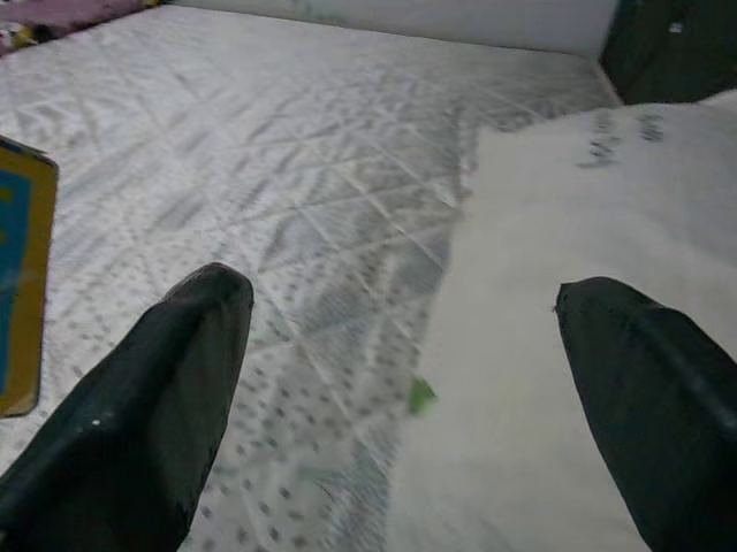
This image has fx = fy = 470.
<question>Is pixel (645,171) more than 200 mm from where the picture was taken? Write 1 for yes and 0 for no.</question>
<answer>1</answer>
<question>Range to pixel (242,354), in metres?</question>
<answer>0.100 m</answer>
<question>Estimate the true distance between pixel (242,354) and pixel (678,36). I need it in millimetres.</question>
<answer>964 mm</answer>
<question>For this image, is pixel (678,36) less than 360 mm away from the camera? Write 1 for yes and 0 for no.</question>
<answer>0</answer>
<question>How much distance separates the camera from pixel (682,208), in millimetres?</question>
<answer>326 mm</answer>
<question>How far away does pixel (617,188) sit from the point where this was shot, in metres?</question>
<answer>0.365 m</answer>
